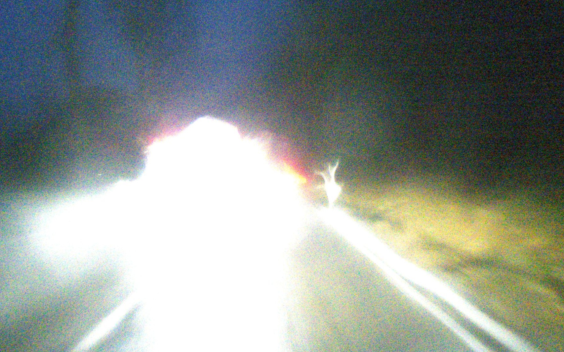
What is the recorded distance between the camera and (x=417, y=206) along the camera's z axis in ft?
49.3

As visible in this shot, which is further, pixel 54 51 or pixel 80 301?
pixel 54 51

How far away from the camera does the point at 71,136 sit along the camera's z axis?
2603 centimetres

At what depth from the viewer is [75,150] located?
2577cm

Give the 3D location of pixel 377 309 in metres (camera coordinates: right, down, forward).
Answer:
(1.09, 1.44, 6.17)

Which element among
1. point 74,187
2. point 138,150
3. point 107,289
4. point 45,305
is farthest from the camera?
point 138,150

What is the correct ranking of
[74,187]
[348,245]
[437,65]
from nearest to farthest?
[348,245] → [74,187] → [437,65]

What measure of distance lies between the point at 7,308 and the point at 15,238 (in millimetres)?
6183

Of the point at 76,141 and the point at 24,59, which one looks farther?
the point at 76,141

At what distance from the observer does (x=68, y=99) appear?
84.2ft

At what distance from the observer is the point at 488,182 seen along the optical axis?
1284 cm

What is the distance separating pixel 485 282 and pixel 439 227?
17.4ft

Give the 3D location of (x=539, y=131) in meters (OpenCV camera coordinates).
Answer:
(6.05, -0.99, 12.75)

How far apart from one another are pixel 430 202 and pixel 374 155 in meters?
17.5

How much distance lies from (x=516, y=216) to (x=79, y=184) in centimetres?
2061

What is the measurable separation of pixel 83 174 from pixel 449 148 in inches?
662

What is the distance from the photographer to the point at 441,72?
34.0 m

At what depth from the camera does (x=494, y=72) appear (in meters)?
21.0

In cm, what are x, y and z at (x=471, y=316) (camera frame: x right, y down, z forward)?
(204, 145, 589)

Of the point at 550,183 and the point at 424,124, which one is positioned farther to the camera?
the point at 424,124

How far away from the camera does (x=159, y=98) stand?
146 feet

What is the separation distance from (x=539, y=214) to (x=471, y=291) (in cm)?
352

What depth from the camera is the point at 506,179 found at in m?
11.6
